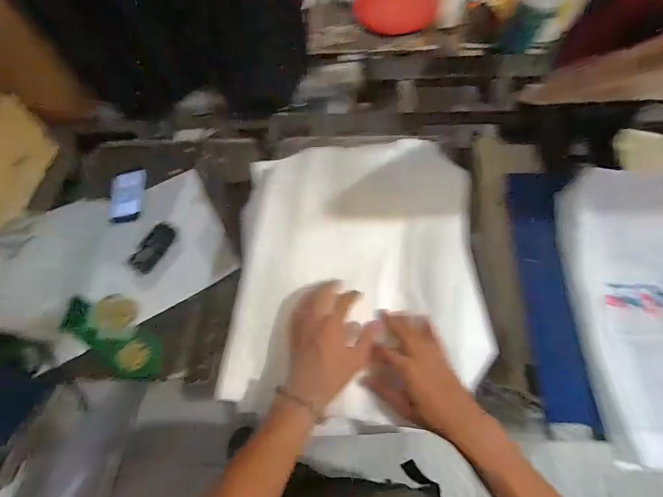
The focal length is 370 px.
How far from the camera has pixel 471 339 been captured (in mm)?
536

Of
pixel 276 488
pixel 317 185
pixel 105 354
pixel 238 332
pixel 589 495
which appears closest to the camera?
pixel 276 488

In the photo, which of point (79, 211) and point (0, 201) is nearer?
point (79, 211)

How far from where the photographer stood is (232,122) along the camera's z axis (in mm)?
888

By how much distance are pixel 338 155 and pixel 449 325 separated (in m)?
0.323

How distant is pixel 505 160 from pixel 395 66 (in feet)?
1.492

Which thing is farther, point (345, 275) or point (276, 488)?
point (345, 275)

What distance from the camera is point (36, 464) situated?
1.305 metres

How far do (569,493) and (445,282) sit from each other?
1206 millimetres

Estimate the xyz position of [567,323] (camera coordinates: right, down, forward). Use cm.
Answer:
(33.2, 10.6, 52.6)

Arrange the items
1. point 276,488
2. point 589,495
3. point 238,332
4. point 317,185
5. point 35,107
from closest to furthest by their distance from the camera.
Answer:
point 276,488 < point 238,332 < point 317,185 < point 35,107 < point 589,495

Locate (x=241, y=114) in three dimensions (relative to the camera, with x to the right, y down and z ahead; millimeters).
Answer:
(-212, -317, 885)

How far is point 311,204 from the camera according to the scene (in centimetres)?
60.9

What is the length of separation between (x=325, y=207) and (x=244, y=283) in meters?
0.179

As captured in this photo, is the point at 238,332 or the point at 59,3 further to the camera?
the point at 59,3

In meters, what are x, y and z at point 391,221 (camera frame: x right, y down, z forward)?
(0.096, -0.043, 0.598)

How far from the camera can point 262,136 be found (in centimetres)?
91.1

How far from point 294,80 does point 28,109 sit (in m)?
0.582

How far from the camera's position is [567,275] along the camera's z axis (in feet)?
1.797

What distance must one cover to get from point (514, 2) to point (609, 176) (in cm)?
61.7

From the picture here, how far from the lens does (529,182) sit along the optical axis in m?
0.655

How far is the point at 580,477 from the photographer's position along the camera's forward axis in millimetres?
1241

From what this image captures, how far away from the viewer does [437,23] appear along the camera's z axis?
1078 millimetres
